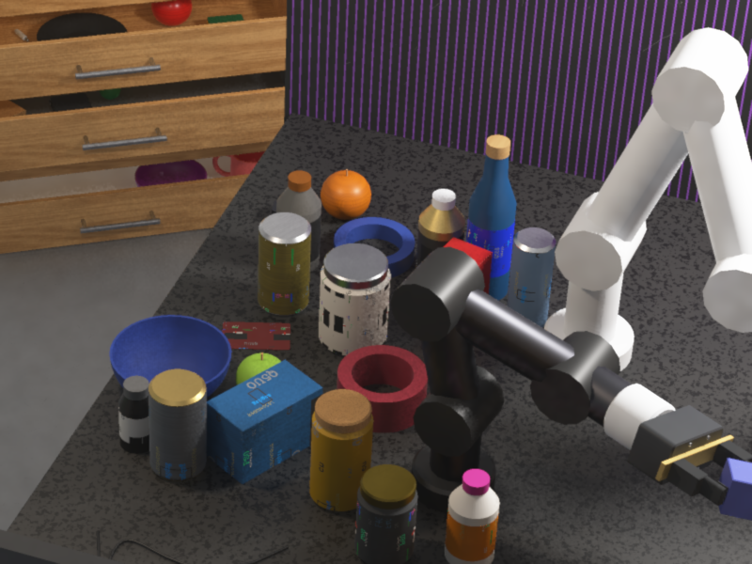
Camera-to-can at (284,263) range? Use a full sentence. The estimated depth of the can at (284,263) from the camera is 287 cm.
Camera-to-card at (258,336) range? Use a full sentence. The estimated depth of the card at (258,336) from the camera is 289 cm.
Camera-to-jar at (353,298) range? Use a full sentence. The estimated depth of the jar at (353,298) from the camera is 280 cm.
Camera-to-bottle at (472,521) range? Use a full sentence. The estimated depth of the bottle at (472,521) from the camera is 252 cm.
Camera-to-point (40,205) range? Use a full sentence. The estimated depth of point (40,205) from the camera is 413 cm.
